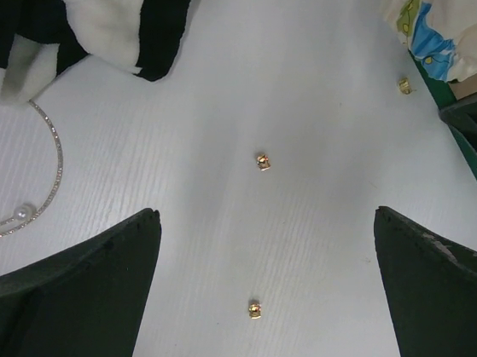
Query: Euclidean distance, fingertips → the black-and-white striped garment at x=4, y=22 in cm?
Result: The fingertips are 20.2 centimetres from the black-and-white striped garment.
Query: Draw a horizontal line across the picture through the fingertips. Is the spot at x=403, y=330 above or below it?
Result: The spot at x=403, y=330 appears below the fingertips in the picture.
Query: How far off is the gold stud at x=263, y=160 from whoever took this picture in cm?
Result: Approximately 29.9 centimetres.
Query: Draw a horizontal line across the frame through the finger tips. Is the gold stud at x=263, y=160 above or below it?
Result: The gold stud at x=263, y=160 appears above the finger tips in the frame.
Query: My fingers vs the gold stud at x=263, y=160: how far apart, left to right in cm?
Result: 0.3 centimetres left or so.
